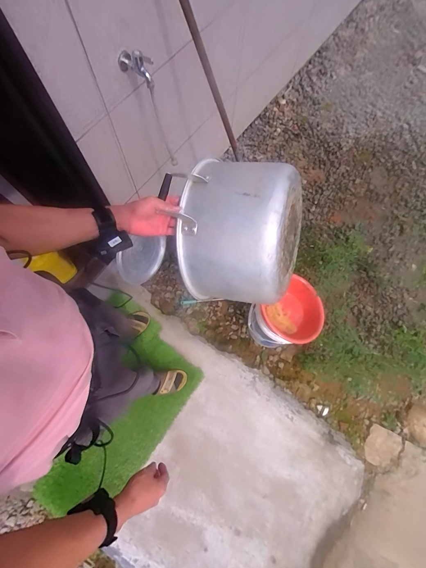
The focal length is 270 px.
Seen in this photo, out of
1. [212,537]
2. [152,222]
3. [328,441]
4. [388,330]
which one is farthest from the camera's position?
[388,330]

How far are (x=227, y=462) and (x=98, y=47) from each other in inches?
61.84

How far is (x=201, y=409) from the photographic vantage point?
1301 mm

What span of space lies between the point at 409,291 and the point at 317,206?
769mm

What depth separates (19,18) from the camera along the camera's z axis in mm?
542

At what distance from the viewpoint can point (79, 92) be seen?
0.74 m

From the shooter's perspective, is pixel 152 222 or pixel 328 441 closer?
pixel 152 222

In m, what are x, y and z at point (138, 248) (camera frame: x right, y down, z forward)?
(-0.388, -0.185, 1.415)

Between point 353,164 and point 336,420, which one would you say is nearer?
point 336,420

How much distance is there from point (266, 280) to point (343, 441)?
4.051 feet

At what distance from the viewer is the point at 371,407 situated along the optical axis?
4.743 ft

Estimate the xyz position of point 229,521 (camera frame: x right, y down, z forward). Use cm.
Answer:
(7.5, 104.2, 119.4)

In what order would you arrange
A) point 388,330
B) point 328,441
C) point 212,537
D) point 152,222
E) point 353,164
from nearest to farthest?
point 152,222 → point 212,537 → point 328,441 → point 388,330 → point 353,164

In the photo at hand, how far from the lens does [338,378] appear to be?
142.1 cm

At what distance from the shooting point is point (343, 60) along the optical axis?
2052 mm

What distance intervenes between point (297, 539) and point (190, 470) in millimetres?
551

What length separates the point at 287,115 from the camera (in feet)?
6.38

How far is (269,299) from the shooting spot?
62.8cm

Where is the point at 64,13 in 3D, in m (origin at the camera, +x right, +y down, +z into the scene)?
(-0.329, -0.600, 0.602)

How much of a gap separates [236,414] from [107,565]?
83.5 centimetres

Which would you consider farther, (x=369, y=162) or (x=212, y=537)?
(x=369, y=162)

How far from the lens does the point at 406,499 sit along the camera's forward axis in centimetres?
130.1

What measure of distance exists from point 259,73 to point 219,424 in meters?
1.86
